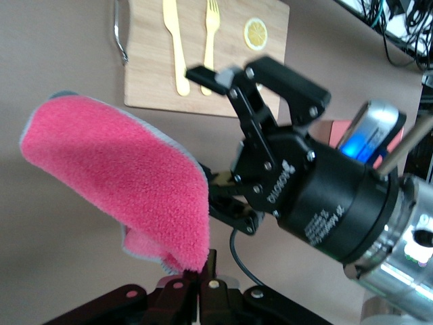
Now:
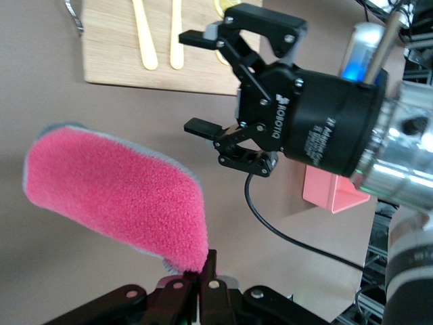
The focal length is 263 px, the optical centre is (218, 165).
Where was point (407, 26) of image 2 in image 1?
[425, 54]
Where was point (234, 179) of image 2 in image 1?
hidden
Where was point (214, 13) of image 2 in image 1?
[243, 45]
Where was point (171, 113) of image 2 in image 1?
[198, 135]
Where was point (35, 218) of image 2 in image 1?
[71, 228]
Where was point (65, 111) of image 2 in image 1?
hidden
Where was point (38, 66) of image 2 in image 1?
[87, 92]
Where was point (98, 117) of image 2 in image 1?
hidden
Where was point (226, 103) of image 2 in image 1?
hidden
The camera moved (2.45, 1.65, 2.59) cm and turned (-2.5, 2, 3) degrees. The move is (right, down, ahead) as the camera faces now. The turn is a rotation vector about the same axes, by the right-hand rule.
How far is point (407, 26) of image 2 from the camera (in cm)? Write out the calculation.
Match in image 1: (425, 54)
Lens distortion: small
With the camera's turn undone = (425, 54) rotated by (2.5, -2, -3) degrees = (408, 33)
Parallax in y = 33 - 26 = 7 px, too small to triangulate
Depth ≈ 100.6 cm
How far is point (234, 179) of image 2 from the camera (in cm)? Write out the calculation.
Match in image 1: hidden, so can't triangulate
Depth ≈ 58.7 cm
